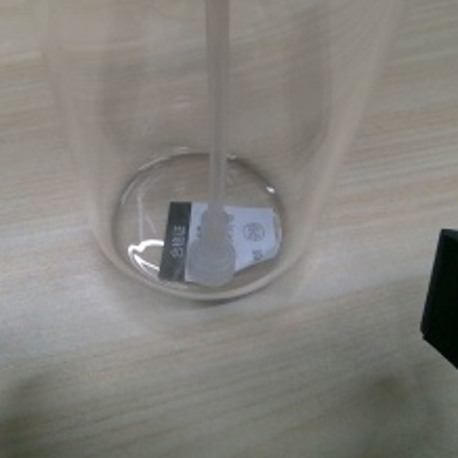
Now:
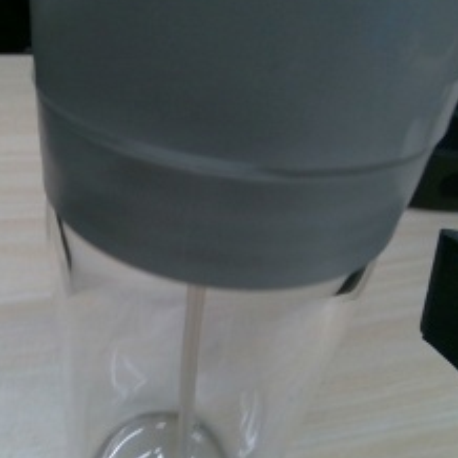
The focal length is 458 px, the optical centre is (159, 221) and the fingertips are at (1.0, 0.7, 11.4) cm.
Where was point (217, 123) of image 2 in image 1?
out of view
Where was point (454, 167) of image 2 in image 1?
out of view
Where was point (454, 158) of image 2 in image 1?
out of view
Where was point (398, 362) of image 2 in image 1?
out of view
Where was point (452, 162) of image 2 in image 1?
out of view
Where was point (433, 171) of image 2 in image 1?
out of view
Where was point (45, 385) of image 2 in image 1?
[53, 136]
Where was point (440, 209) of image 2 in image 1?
out of view
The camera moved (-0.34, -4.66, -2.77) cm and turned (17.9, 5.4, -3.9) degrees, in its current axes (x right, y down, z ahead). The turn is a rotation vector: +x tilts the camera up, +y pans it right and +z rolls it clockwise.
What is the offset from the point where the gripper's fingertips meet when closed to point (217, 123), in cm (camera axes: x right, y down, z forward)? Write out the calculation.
Match in image 1: out of view, so can't triangulate
Depth by eye ≈ 8.5 cm
Right of the camera = (x − centre x) × depth ÷ focal length = (217 − 159) × 8.5 ÷ 458 = 1.1 cm
Down from the camera = (y − centre y) × depth ÷ focal length = (123 − 221) × 8.5 ÷ 458 = -1.8 cm
Offset = (right, down, depth) − fingertips = (1.1, -1.8, 8.5) − (1.0, 0.7, 11.4) = (0.1, -2.5, -2.9) cm
Would closing now pinch that exact spot? no
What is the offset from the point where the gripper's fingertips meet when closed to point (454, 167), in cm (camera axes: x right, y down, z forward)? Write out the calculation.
Match in image 1: out of view, so can't triangulate
Depth by eye ≈ 27.0 cm
Right of the camera ≈ 17.6 cm
Down from the camera ≈ -3.2 cm
Offset = (right, down, depth) − fingertips = (17.6, -3.2, 27.0) − (1.0, 0.7, 11.4) = (16.6, -3.9, 15.6) cm
Would closing now pinch that exact spot? no
